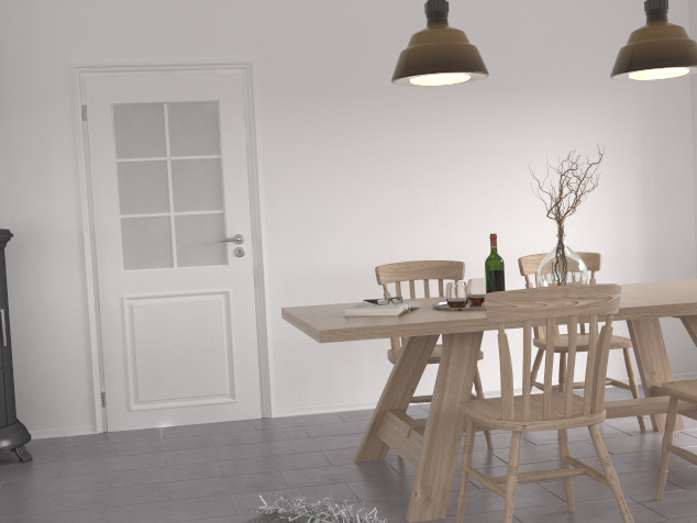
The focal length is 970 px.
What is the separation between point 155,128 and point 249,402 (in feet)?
5.48

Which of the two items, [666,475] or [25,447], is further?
[25,447]

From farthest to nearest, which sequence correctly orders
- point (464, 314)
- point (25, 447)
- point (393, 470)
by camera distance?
point (25, 447) > point (393, 470) > point (464, 314)

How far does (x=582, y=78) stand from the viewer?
19.7ft

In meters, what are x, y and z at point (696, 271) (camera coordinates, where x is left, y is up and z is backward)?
(-2.21, -0.07, -6.22)

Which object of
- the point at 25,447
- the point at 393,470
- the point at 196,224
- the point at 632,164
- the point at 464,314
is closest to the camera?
the point at 464,314

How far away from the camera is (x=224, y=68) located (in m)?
5.58

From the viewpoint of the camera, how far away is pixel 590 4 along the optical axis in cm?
601

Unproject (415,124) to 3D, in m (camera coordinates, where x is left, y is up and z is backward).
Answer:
(-0.39, 0.81, -5.81)

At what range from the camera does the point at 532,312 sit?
10.2 ft

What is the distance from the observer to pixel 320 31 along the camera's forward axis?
5675mm

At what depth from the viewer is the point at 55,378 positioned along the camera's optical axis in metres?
5.43

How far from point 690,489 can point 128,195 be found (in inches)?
131

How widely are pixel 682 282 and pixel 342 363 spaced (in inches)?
78.7

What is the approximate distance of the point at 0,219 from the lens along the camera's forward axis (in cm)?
535

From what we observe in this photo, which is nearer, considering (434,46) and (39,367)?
(434,46)

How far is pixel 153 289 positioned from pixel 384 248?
1.37 meters

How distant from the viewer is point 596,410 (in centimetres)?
327

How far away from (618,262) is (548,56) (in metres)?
1.34

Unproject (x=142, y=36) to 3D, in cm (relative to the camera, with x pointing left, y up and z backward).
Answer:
(116, 126, -547)

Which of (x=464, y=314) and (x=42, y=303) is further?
(x=42, y=303)

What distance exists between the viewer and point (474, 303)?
4234 mm

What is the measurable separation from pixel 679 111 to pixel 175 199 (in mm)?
3178
